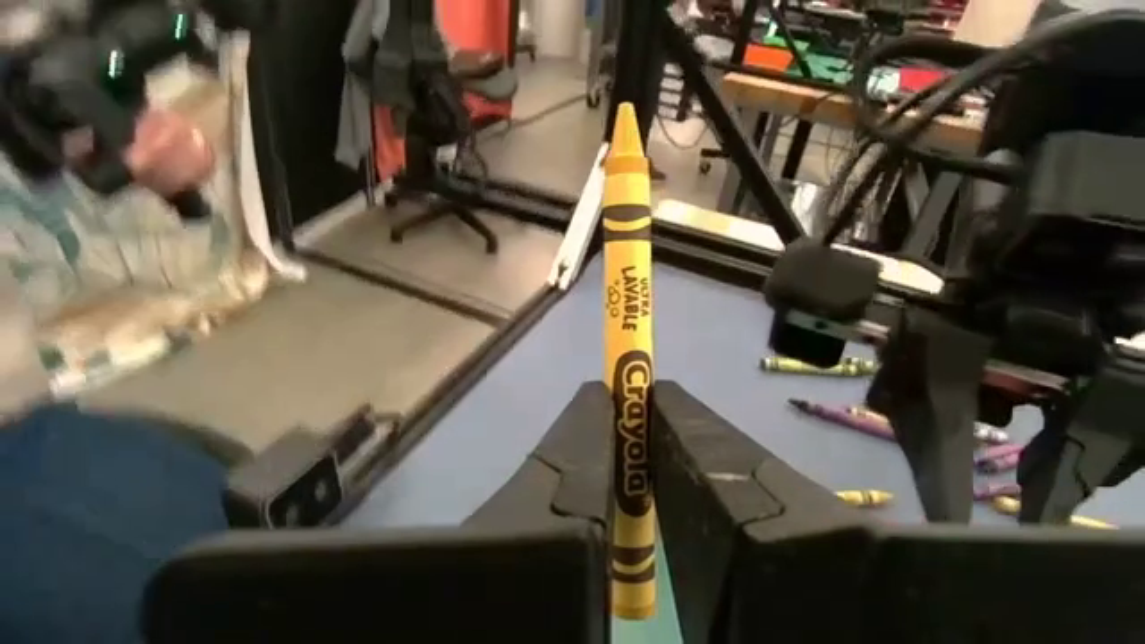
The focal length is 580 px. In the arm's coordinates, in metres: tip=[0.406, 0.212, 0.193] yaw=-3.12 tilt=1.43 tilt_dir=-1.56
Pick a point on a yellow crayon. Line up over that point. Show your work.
Yellow crayon: pixel (625, 269)
Going straight down, the gripper lands at: (628, 421)
Gap right in the image ≈ -0.004 m
Gap up in the image ≈ 0.006 m
Image right, in the arm's axes = (cos(yaw), sin(yaw)) = (cos(-3.12), sin(-3.12)) = (-1.000, -0.022)
Image up, in the arm's axes = (-sin(yaw), cos(yaw)) = (0.022, -1.000)
Move = gap right × image right + gap up × image up = -0.004 × (-1.000, -0.022) + 0.006 × (0.022, -1.000) = (0.004, -0.006) m
Goal = tip + move = (0.406, 0.212) + (0.004, -0.006) = (0.410, 0.206) m
Distance to move = √(0.004² + (-0.006)²) = 0.007 m
Lined up before the move (within 0.02 m)? 0.007 < 0.02, so yes
